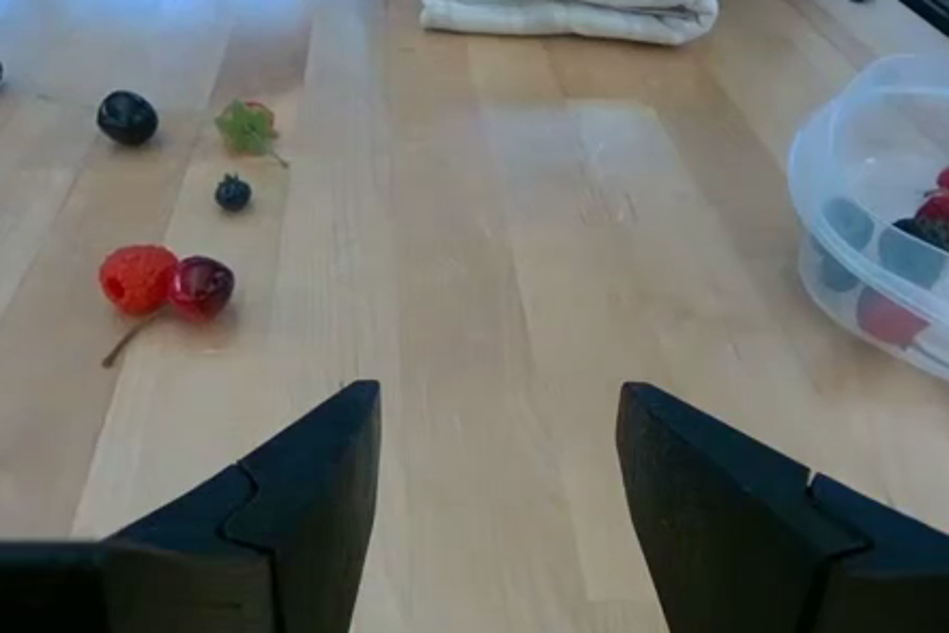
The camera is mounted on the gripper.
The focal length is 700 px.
- Is the red cherry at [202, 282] under 0.79 cm wide? Reply YES or NO.
- NO
- Holding the camera still, in which sideways direction must the red cherry be moved to be centred in the image?
- right
